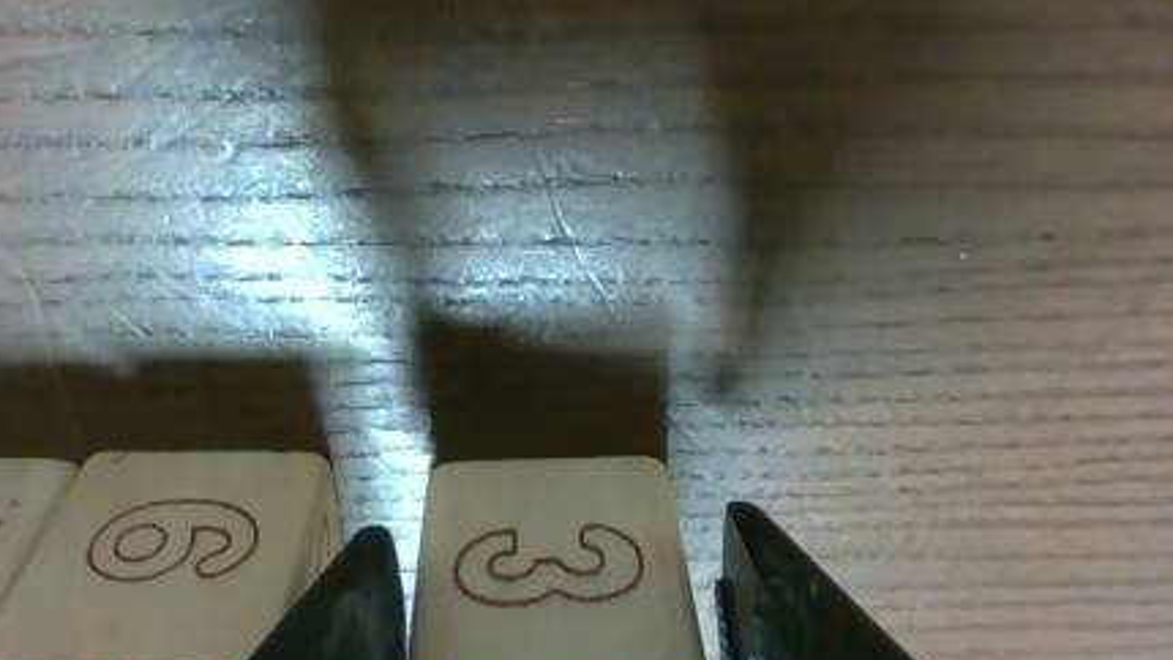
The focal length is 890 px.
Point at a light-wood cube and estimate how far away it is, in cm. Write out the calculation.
Location: (555, 612)
Opposite edges: (416, 609), (694, 609)
Size in pixels = 694 - 416 = 278 px
Real size: about 2.8 cm
Depth = focal length * real size / size in pixels = 890 * 2.8 / 278 = 9.0 cm
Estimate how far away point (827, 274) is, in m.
0.097
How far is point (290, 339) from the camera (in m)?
0.100
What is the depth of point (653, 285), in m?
0.097
